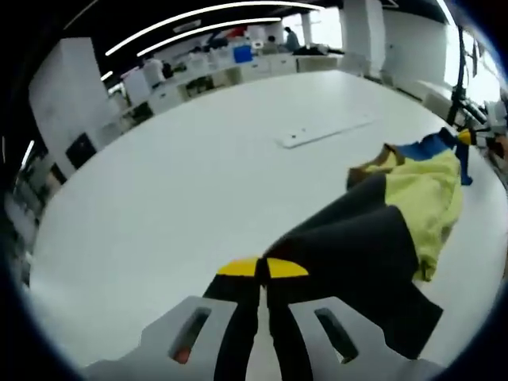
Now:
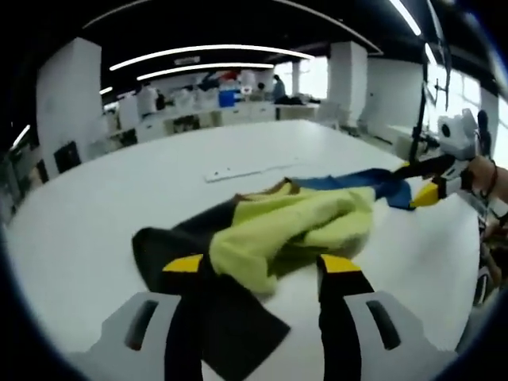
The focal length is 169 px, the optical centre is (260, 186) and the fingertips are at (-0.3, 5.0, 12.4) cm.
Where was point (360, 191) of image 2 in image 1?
[453, 160]
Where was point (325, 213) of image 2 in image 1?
[448, 187]
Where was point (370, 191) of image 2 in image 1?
[456, 160]
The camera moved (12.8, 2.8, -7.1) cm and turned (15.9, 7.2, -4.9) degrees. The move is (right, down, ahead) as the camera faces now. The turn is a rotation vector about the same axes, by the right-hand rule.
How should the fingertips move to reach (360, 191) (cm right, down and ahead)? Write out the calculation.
Match in image 1: (453, 160)
Lens distortion: too large to triangulate
Estimated depth ≈ 24.9 cm
Right of the camera ≈ 16.9 cm
Down from the camera ≈ 0.9 cm
From the fingertips = (right, down, depth) - fingertips = (16.9, 0.9, 24.9) - (-0.3, 5.0, 12.4) = (17.2, -4.1, 12.5) cm
Between the fingers? no
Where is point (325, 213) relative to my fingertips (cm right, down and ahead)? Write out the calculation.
Match in image 1: (448, 187)
Lens distortion: too large to triangulate
Estimated depth ≈ 20.1 cm
Right of the camera ≈ 8.3 cm
Down from the camera ≈ 3.5 cm
From the fingertips = (right, down, depth) - fingertips = (8.3, 3.5, 20.1) - (-0.3, 5.0, 12.4) = (8.6, -1.5, 7.7) cm
Between the fingers? no
